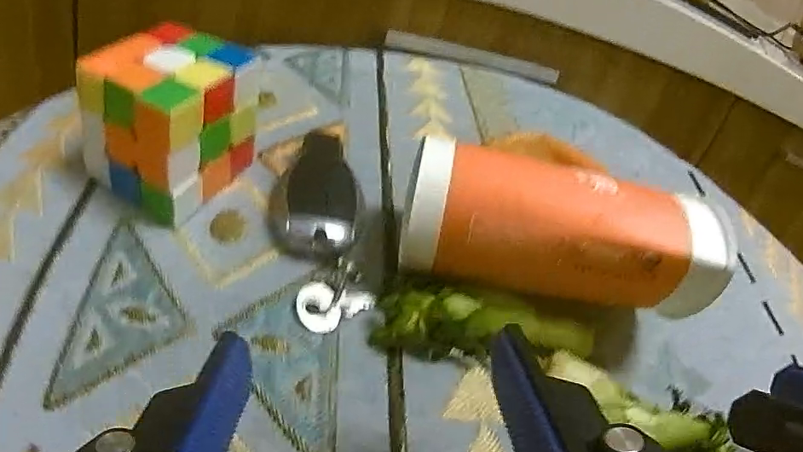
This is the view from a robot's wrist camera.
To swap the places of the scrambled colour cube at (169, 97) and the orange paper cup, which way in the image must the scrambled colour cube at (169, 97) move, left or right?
right
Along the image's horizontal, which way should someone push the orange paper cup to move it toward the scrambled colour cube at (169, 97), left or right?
left
